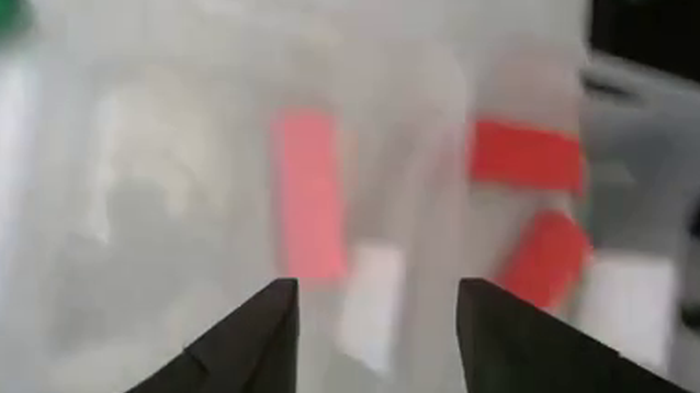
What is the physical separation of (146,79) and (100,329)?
0.357 ft

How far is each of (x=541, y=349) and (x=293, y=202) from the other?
189 millimetres

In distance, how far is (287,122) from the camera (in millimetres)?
259

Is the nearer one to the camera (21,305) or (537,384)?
(537,384)

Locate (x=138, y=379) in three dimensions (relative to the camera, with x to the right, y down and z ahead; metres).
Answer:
(-0.092, 0.079, 0.250)

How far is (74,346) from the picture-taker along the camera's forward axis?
9.44 inches

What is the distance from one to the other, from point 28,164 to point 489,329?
0.700 feet

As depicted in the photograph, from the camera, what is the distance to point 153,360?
252mm

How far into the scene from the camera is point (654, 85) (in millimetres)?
250

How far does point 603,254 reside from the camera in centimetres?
31.7

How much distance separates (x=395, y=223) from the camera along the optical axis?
296 mm

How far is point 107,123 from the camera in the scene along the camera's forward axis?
245 mm

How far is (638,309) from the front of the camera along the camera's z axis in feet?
0.974

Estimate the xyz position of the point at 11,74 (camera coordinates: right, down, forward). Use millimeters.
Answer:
(-138, -50, 231)

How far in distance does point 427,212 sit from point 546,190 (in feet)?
0.216

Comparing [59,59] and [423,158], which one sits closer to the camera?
[59,59]

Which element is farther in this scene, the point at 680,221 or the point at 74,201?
the point at 680,221

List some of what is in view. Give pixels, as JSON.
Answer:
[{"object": "clear plastic bin", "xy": [631, 142]}]
